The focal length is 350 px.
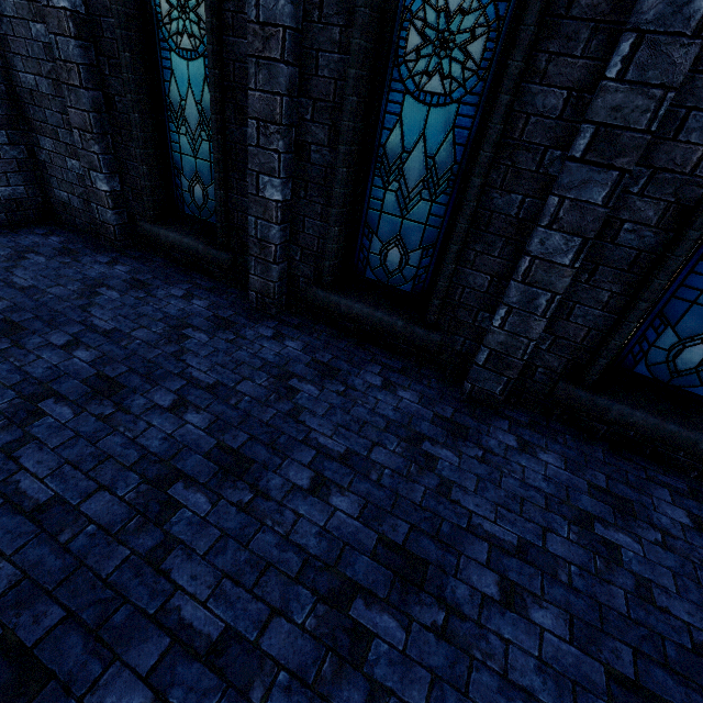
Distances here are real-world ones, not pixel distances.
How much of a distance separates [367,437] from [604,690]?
7.02 feet

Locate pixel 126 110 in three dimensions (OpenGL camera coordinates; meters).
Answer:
(-2.93, 3.14, -4.58)

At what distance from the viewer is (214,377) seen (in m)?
3.59

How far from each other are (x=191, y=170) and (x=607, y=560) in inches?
245

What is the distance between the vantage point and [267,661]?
1.88 m

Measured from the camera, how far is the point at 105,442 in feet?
9.16

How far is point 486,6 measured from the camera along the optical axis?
2.81m

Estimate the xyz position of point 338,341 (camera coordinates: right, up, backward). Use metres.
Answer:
(-0.16, 0.13, -4.50)

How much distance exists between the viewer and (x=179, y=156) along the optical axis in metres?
4.84

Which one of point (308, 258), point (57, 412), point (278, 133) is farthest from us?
point (308, 258)

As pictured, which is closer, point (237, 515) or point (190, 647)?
point (190, 647)

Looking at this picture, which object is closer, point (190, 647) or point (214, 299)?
point (190, 647)

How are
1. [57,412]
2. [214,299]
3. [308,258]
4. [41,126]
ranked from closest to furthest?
1. [57,412]
2. [308,258]
3. [214,299]
4. [41,126]

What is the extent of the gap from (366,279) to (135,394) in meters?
2.79

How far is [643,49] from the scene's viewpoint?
221 centimetres

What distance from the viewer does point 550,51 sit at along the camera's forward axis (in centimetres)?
259

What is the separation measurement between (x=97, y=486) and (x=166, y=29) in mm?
4972

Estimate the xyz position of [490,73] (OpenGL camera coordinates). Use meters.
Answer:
(1.18, 2.36, -2.98)

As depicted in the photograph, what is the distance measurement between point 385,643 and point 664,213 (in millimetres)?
3609

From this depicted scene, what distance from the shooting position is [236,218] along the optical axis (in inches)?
180

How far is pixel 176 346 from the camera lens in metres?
3.89

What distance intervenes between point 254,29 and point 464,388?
4022mm

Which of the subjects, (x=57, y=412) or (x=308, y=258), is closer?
(x=57, y=412)
